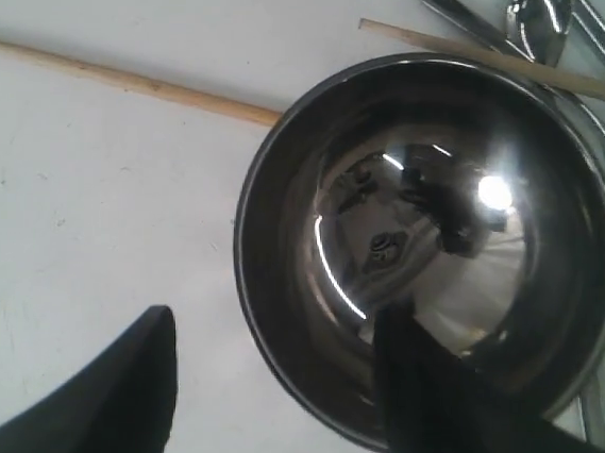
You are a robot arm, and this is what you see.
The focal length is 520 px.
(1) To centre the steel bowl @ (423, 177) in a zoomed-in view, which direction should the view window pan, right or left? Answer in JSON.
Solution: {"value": "right"}
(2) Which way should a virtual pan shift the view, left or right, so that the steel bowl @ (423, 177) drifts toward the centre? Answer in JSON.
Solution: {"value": "right"}
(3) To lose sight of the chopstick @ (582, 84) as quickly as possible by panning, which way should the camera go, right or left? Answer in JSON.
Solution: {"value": "left"}
